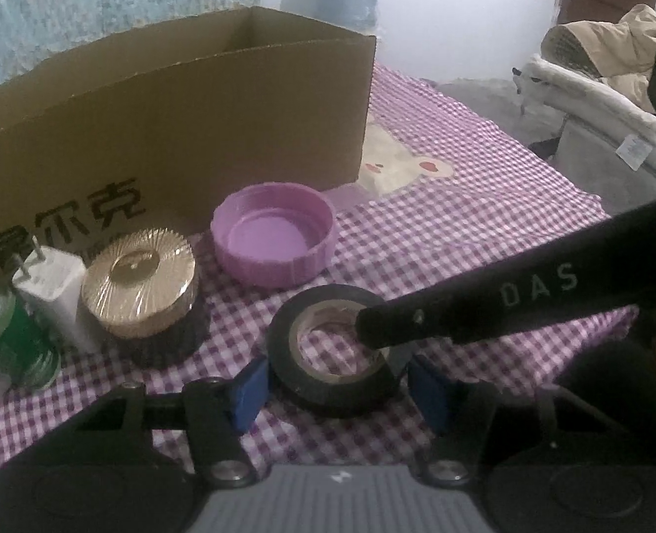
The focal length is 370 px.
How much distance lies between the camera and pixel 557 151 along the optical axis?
0.613 metres

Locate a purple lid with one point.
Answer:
(275, 241)

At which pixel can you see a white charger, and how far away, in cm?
(51, 290), 13.2 cm

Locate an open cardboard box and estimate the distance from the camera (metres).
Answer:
(163,103), 0.163 metres

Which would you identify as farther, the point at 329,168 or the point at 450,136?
the point at 450,136

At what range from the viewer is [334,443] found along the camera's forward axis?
14.7 centimetres

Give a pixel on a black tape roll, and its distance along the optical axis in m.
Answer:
(307, 374), 0.154 m

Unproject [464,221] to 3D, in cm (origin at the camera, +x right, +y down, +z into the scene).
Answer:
(9.8, -3.3, 25.2)

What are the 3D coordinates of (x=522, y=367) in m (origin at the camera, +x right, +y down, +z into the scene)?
(0.103, 0.053, 0.171)

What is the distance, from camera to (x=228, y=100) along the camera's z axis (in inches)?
7.19

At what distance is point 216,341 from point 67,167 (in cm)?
12.3

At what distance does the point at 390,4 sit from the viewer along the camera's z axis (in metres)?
1.401

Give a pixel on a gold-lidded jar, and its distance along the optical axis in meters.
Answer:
(143,280), 0.150 meters

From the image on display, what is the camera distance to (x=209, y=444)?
69 millimetres

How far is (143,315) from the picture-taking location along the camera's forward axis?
13.9cm

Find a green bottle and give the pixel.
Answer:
[5,334]

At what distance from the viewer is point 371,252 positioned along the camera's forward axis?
0.226 metres

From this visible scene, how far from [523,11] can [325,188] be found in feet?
8.474

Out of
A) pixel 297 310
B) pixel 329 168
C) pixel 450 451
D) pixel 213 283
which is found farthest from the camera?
pixel 329 168

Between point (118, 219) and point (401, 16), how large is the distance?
1.808 m

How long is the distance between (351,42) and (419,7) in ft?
5.856

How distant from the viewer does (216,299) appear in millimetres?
199
